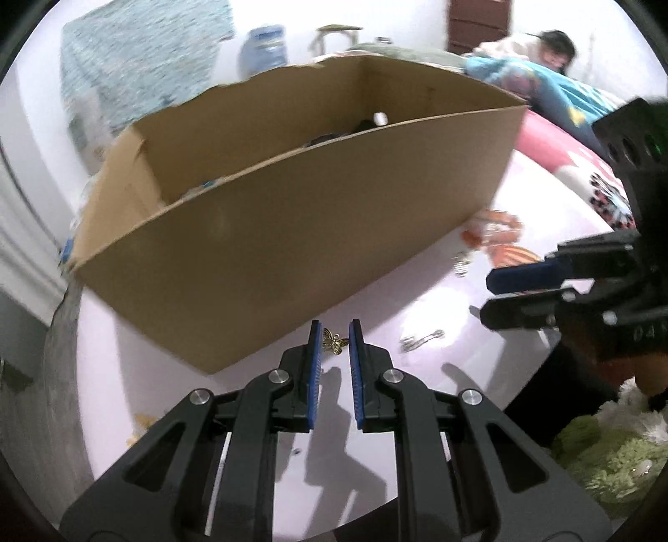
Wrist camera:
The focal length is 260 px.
Question: Please tell me the depth of pixel (459, 87) as seen from the camera. Round it.
Answer: Depth: 18 cm.

Question: How far is pixel (530, 266) from the silver pin @ (422, 339)? Round it.
Answer: Close to 8 cm.

Question: What depth does the camera see the silver pin @ (422, 339) at? Round it.
Answer: Somewhere near 15 cm.

Question: Does pixel (483, 131) lie beyond 8.7 cm of the camera?
Answer: yes

Question: Please tell me the depth of pixel (280, 229) as seen from the camera. Round it.
Answer: It's roughly 9 cm from the lens.

